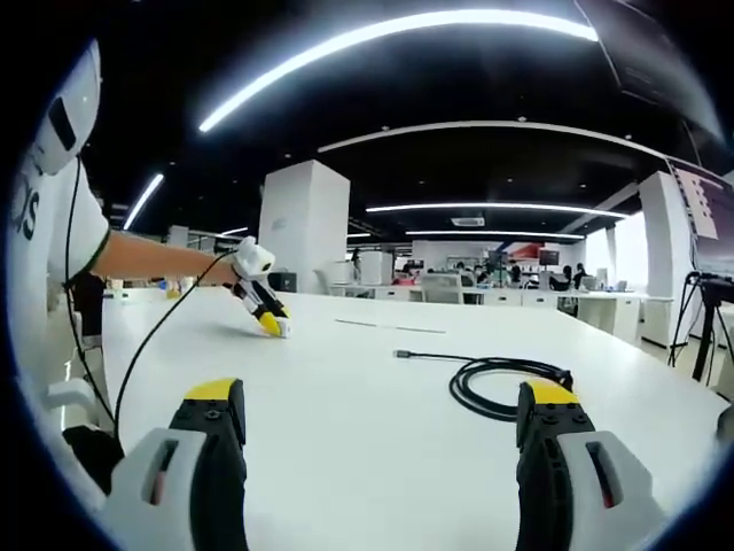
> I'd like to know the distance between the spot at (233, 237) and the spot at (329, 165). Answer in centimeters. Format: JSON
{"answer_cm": 330.6}
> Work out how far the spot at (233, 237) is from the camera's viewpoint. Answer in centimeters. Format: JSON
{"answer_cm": 515.6}
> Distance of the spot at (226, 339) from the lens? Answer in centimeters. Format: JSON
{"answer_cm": 39.2}
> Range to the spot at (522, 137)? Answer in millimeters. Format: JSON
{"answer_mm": 2372}
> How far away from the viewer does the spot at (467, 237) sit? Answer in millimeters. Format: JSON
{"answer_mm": 5417}
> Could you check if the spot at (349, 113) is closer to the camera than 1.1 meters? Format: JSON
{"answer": false}
